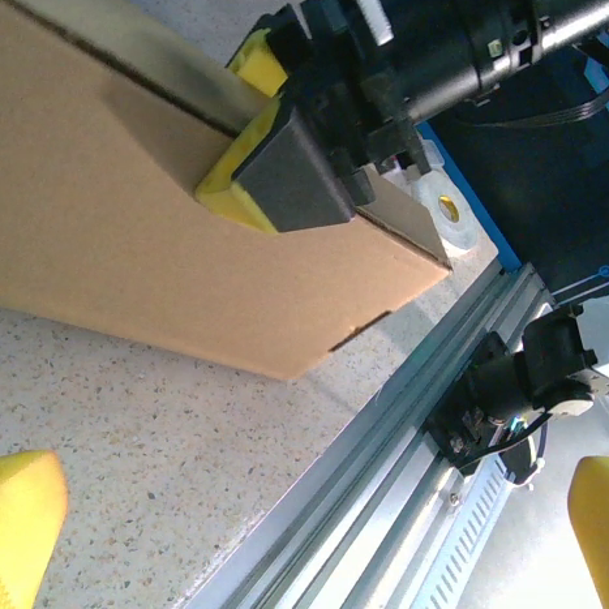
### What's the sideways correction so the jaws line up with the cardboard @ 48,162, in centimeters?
11.0 centimeters left, roughly.

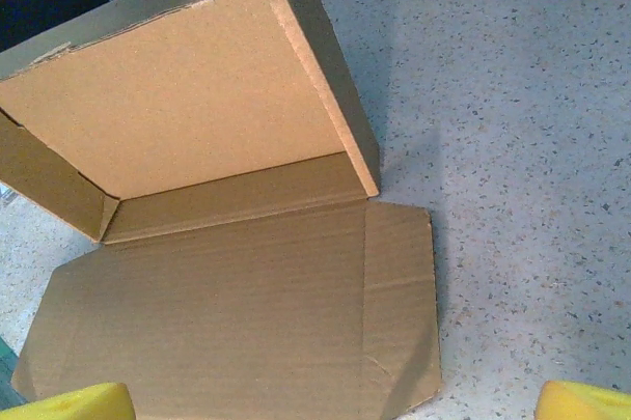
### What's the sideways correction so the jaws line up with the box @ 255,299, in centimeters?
5.4 centimeters left, roughly.

